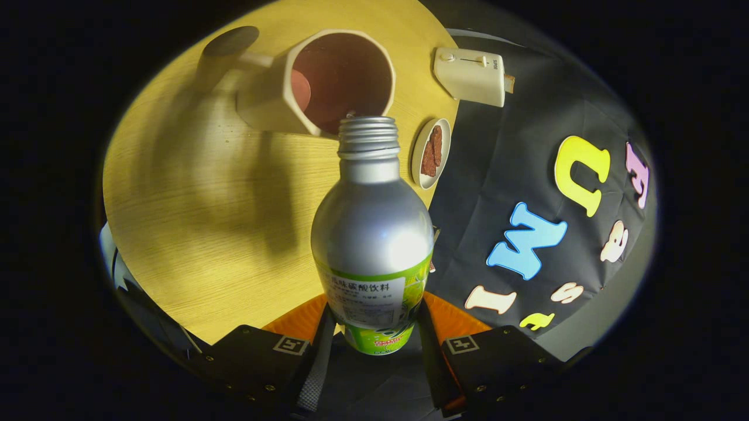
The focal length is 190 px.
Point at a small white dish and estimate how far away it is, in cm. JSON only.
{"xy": [417, 174], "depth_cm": 41.9}
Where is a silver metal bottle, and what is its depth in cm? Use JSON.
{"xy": [373, 234], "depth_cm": 7.5}
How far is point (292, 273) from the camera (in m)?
0.29
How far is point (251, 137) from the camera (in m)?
0.15
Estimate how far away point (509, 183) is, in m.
0.61
